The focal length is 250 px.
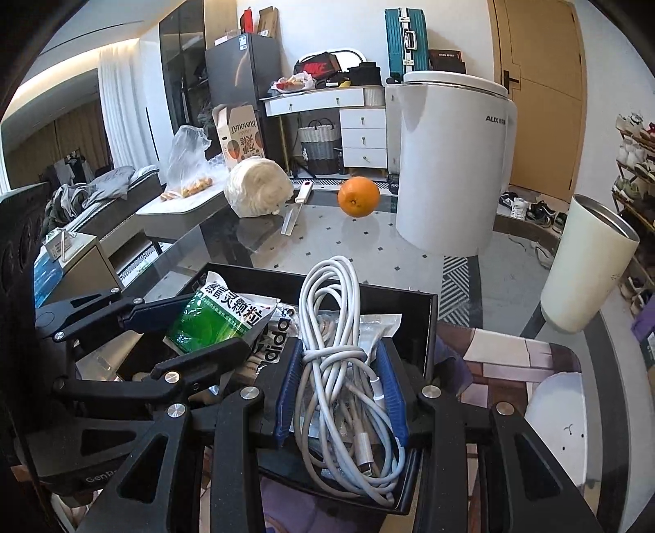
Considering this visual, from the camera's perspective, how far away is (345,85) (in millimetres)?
1388

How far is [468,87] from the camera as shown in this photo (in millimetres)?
167

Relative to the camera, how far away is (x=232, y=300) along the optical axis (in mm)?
142

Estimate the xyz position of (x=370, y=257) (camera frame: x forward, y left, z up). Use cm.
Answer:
(30.4, -3.7, 3.2)

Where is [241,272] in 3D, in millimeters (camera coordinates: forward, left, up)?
(178, 74, 9)

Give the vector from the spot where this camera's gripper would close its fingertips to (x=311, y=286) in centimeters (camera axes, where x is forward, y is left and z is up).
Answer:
(1.6, 1.7, 3.5)

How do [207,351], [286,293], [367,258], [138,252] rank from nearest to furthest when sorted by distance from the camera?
[207,351], [286,293], [367,258], [138,252]

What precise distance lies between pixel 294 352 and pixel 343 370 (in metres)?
0.02

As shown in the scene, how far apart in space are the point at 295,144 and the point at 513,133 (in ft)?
7.44

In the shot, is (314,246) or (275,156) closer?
(314,246)

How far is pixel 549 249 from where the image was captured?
0.30 m

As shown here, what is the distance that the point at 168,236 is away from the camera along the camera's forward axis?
3.027 ft

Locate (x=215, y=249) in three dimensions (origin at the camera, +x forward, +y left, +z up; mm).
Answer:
(354, 193, 54)

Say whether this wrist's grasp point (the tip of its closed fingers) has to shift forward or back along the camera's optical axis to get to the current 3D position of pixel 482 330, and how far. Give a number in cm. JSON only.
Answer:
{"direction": "forward", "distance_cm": 7.5}

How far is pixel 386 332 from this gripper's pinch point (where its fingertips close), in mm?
32

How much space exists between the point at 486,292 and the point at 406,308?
14.8 centimetres

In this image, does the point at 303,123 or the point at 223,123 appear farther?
the point at 303,123

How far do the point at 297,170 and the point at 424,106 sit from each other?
2.19 m

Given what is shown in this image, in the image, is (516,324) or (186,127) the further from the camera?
(186,127)

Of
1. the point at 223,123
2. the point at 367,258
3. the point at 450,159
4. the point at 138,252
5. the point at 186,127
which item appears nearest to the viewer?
the point at 450,159

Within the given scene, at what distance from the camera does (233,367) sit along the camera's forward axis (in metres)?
0.12

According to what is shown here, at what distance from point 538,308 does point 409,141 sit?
242 millimetres

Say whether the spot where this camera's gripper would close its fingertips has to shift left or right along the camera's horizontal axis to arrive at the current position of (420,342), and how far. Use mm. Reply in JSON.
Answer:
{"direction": "right", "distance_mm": 51}

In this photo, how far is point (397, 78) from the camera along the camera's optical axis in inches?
49.38

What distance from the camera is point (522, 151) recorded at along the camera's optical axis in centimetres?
151.9

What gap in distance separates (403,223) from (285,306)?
23.7 cm

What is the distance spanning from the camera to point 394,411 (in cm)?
8.2
